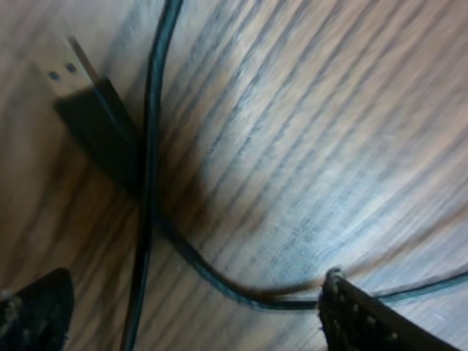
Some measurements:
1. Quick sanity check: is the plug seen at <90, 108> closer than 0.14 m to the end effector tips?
yes
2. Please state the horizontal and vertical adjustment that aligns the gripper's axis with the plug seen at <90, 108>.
0.033 m left / 0.048 m up
